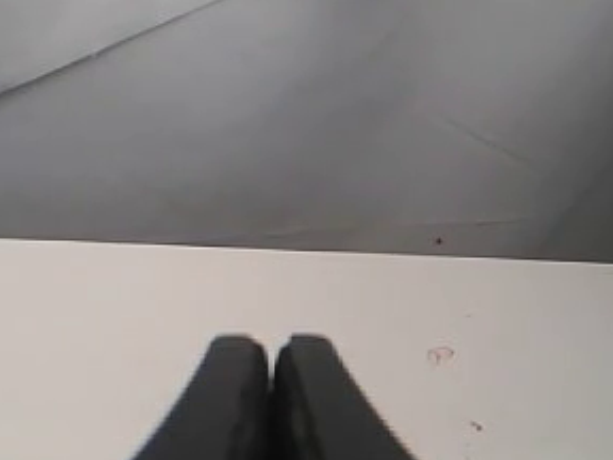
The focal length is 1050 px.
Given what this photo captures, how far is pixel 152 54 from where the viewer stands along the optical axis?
94.0 cm

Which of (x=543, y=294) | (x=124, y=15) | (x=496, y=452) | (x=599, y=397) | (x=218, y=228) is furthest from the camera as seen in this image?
(x=218, y=228)

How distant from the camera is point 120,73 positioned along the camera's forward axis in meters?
0.95

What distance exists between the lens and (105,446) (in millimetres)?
511

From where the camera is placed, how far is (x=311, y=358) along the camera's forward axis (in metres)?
0.11

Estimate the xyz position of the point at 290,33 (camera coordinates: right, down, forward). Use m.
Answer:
(-0.014, -0.177, 0.932)

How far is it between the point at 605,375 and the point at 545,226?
432 millimetres

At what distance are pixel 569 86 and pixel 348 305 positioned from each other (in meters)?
0.41

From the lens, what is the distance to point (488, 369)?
1.907ft

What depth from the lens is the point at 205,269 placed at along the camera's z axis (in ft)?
2.25

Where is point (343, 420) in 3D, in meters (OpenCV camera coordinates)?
(0.003, 0.017, 0.096)

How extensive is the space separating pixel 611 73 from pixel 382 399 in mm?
509

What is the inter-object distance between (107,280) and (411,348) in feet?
0.66

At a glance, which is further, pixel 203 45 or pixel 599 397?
pixel 203 45

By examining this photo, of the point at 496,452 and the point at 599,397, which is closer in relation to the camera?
the point at 496,452

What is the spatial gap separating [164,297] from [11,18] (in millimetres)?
402

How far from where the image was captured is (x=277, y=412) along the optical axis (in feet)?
0.33

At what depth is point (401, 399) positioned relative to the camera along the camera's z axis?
0.55 metres

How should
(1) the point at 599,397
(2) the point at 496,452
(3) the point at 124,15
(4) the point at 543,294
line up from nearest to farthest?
(2) the point at 496,452
(1) the point at 599,397
(4) the point at 543,294
(3) the point at 124,15

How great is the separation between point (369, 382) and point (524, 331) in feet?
0.36

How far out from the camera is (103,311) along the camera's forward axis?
631 mm

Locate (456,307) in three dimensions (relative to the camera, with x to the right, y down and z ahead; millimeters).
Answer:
(91, 47, 645)
